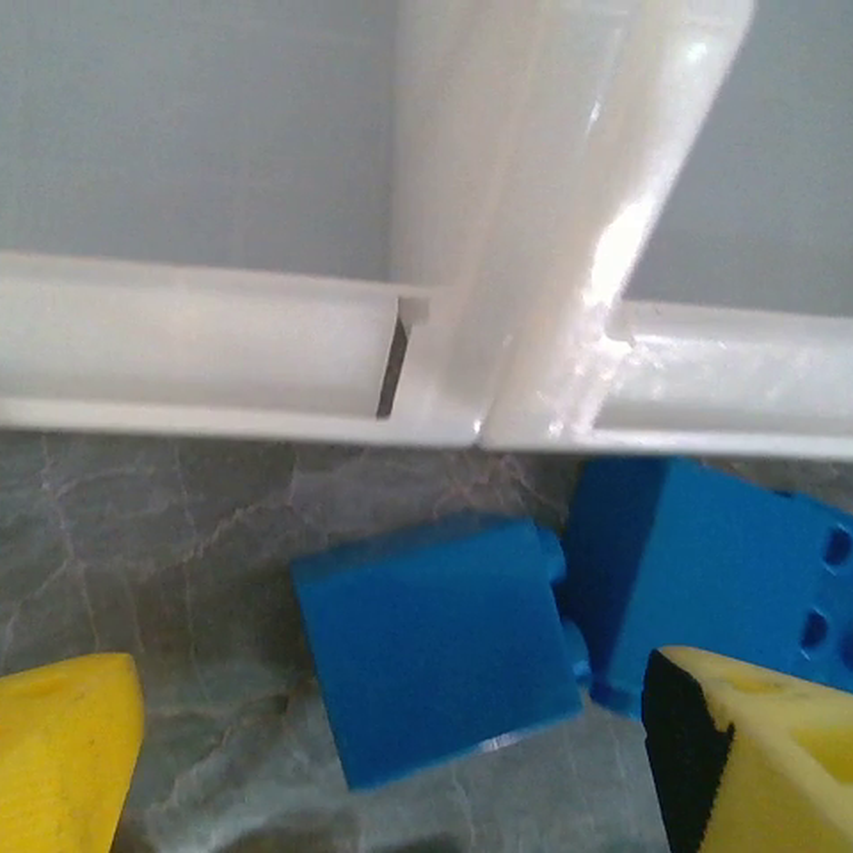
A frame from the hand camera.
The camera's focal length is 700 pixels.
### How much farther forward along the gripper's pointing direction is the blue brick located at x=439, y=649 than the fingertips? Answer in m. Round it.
Roughly 0.01 metres ahead of the tips.

